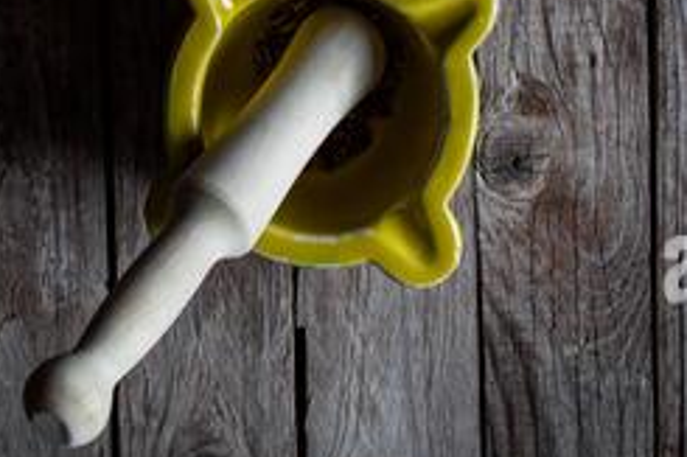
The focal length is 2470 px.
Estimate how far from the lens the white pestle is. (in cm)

About 85.9 centimetres.

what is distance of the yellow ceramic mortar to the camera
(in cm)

About 97.1 centimetres.

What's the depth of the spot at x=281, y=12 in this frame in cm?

About 97.5 centimetres.

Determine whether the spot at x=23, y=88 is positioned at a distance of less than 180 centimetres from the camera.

Yes.

